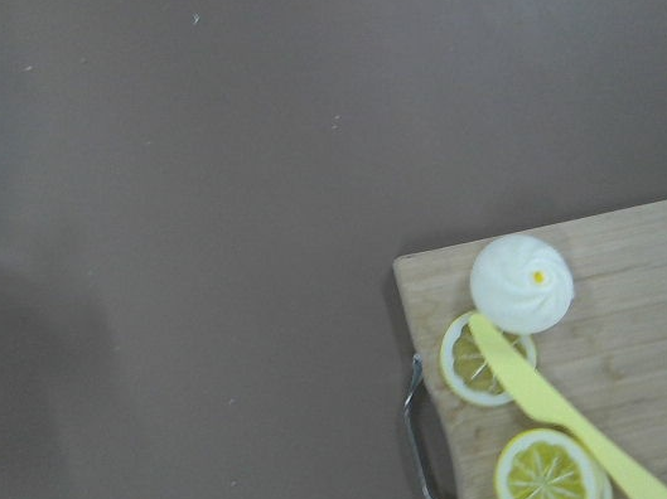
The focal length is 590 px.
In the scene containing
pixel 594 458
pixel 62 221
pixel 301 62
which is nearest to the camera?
pixel 594 458

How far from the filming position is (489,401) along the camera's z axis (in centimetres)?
35.4

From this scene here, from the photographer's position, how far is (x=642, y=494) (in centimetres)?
34.5

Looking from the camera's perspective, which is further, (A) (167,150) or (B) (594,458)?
(A) (167,150)

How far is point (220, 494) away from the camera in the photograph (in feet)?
1.170

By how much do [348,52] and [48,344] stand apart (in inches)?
11.03

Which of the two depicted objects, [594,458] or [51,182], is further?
[51,182]

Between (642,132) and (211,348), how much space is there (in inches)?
12.98

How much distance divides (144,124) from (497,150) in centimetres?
24.3

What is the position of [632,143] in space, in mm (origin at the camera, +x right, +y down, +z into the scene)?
(208, -74, 408)

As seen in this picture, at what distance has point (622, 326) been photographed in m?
0.371

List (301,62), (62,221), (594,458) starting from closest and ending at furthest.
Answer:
(594,458) < (62,221) < (301,62)

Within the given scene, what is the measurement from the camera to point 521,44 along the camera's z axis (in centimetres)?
42.0

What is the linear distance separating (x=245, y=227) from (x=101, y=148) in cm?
11.3

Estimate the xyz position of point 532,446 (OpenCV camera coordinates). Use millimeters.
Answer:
(114, 113, 339)

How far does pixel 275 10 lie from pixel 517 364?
293mm

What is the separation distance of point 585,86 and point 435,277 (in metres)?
0.182

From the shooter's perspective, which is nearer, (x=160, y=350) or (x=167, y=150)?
(x=160, y=350)

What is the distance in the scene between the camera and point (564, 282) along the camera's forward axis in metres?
0.339

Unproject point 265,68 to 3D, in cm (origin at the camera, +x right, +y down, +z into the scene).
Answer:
(-4.8, -12.8, 41.1)

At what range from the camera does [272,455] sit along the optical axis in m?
0.362

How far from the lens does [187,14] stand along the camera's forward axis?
418mm

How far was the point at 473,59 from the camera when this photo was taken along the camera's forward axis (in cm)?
41.6
